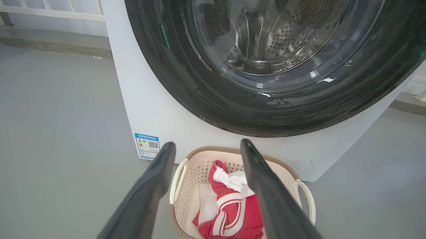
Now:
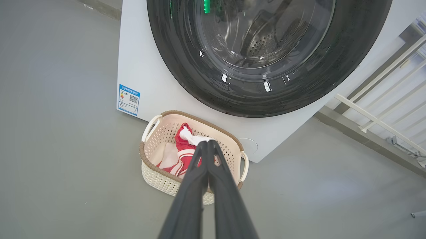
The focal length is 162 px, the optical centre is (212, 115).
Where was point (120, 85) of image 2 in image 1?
[135, 133]
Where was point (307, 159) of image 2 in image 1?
[373, 158]
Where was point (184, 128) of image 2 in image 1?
[217, 168]
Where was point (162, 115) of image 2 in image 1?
[188, 158]
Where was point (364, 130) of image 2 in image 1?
out of view
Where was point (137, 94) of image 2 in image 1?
[156, 139]
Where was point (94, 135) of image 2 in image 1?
[120, 195]
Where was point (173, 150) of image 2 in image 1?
[210, 193]
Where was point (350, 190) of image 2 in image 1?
out of view
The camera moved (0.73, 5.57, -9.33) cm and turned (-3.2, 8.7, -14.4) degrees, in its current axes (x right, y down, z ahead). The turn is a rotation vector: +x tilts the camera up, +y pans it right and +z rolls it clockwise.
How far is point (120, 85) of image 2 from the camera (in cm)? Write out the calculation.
Same point in image 1: (135, 133)
Lens distortion: small
Without the rotation = (135, 133) rotated by (3.2, -8.7, 14.4) degrees = (101, 100)
Parallax in x = 101 - 120 = -19 px
Pixels from centre = 101 - 212 = -111 px
Depth = (focal length · move right - pixels from centre · move ahead) / parallax = (162 · 0.73 - (-111) · (-9.33)) / (-19) = (118.26 - 1035.63) / (-19) = -917.37 / (-19) = 48.3 cm
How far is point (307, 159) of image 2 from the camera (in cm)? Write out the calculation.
Same point in image 1: (373, 158)
Lens distortion: too large to triangulate
Depth ≈ 86.0 cm
